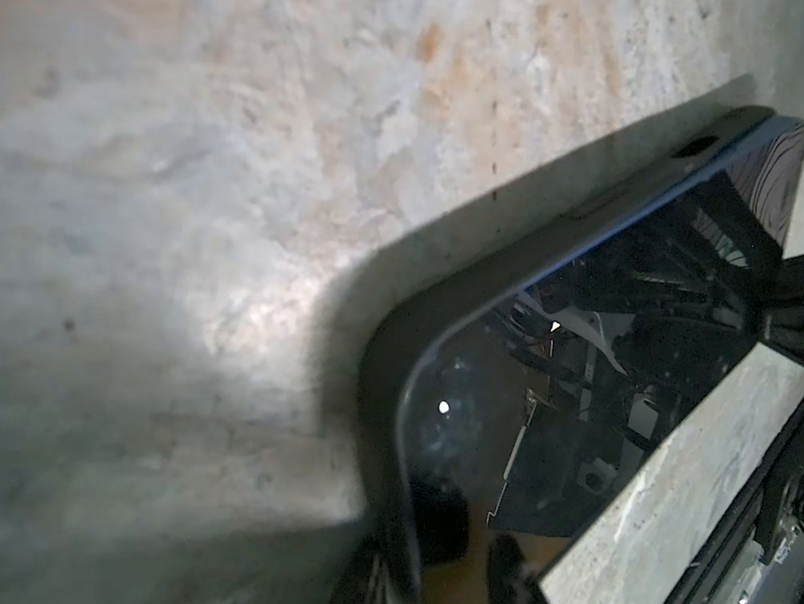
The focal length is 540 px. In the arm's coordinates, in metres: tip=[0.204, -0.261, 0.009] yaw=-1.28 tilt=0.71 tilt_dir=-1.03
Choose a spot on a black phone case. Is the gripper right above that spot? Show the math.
Black phone case: at (376, 424)
Going straight down, the gripper lands at: (425, 565)
Offset right in the image ≈ -0.011 m
Offset up in the image ≈ 0.033 m
Image right, in the arm's axes = (cos(yaw), sin(yaw)) = (cos(-1.28), sin(-1.28)) = (0.287, -0.958)
Image up, in the arm's axes = (-sin(yaw), cos(yaw)) = (0.958, 0.287)
Move = offset right × image right + offset up × image up = -0.011 × (0.287, -0.958) + 0.033 × (0.958, 0.287) = (0.028, 0.020) m
Goal = tip + move = (0.204, -0.261) + (0.028, 0.020) = (0.232, -0.241) m
Length of the move = √(0.028² + 0.020²) = 0.034 m
Lined up (within 0.02 m)? 0.034 ≥ 0.02, so no
